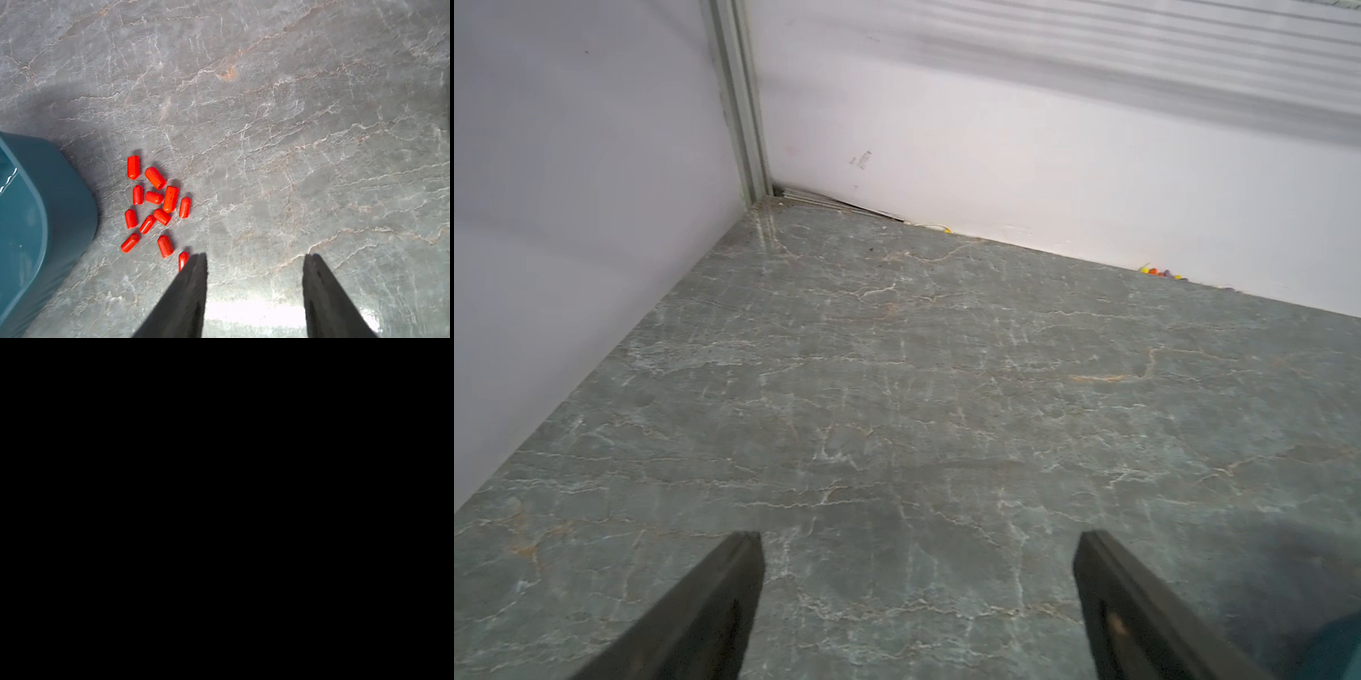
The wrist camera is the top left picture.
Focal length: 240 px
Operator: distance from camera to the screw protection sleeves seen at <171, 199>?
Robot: about 9.5in
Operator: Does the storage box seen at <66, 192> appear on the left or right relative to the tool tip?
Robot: left
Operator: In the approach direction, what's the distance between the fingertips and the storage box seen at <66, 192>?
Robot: about 4.8in
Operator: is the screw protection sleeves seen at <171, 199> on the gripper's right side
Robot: no
